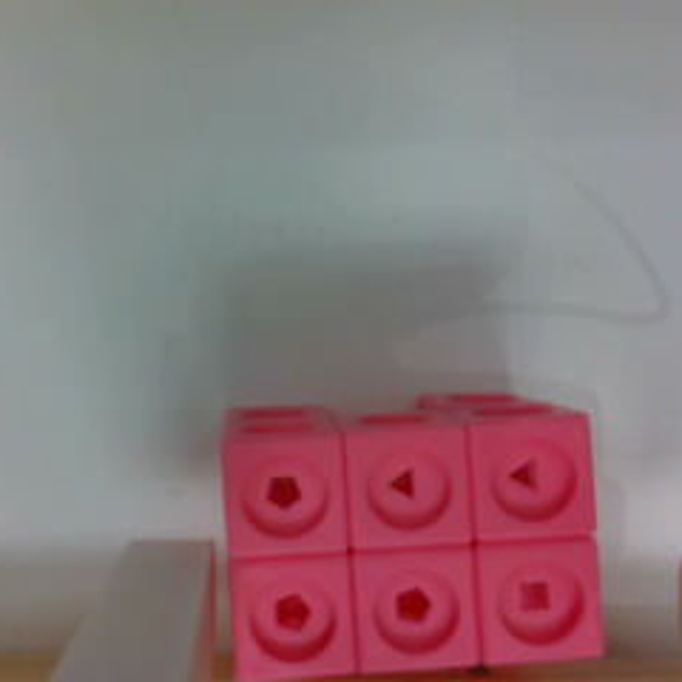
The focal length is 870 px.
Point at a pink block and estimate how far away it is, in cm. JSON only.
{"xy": [538, 589], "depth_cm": 14.1}
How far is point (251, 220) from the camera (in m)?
0.172
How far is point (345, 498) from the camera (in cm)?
13.8
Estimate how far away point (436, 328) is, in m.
0.174
